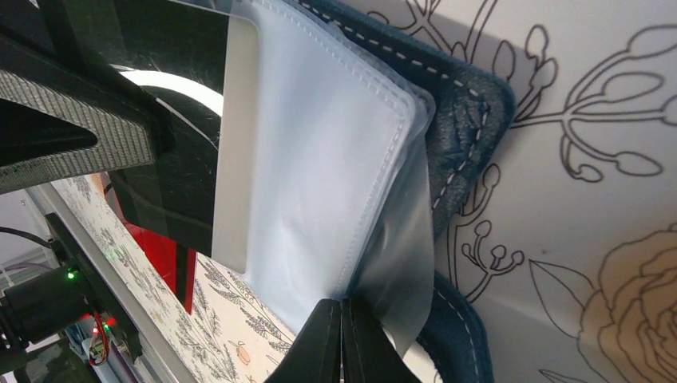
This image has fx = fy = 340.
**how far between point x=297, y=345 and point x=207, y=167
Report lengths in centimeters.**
6.0 cm

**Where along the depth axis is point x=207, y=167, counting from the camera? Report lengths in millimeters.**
101 mm

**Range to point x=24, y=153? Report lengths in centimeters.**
9.6 cm

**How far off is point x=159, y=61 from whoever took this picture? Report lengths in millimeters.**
87 mm

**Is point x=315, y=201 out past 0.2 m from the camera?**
No

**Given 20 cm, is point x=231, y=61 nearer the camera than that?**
Yes

